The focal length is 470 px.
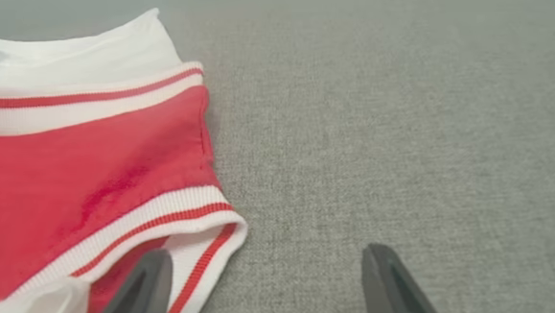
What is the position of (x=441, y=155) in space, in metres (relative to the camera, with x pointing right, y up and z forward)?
(0.051, 0.000, 0.149)

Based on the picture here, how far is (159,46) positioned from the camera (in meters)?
0.239

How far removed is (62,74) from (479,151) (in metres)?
0.195

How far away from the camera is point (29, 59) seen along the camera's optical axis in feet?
0.828

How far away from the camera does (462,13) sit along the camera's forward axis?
231 mm

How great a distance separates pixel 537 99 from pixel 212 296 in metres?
0.129

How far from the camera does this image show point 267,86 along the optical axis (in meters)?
0.198

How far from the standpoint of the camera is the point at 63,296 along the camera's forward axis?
0.102 meters

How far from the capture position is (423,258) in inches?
4.75

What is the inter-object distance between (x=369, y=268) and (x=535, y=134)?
88 millimetres

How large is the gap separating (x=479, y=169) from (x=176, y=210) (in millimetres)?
90

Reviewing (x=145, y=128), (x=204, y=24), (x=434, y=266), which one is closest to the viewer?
(x=434, y=266)

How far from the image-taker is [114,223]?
13.6 centimetres

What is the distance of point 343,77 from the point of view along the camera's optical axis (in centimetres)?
19.6

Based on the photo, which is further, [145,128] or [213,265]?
[145,128]

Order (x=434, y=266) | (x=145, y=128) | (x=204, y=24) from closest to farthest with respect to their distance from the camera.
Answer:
(x=434, y=266) < (x=145, y=128) < (x=204, y=24)

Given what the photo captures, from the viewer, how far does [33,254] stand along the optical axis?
13.5cm

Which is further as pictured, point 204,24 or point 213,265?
point 204,24

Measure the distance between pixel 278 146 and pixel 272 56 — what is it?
0.072 metres

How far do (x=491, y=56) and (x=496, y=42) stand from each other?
0.043 feet

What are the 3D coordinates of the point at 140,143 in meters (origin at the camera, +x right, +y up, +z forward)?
(-0.047, 0.004, 0.160)

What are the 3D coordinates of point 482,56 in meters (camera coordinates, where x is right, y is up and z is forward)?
(0.082, 0.040, 0.195)
